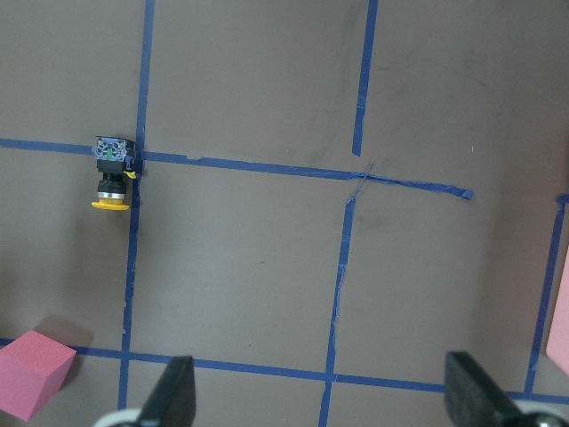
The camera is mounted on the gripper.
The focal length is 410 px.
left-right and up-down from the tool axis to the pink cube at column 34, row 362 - Left: 28 cm, down: 13 cm.
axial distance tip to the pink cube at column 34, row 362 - 27 cm.
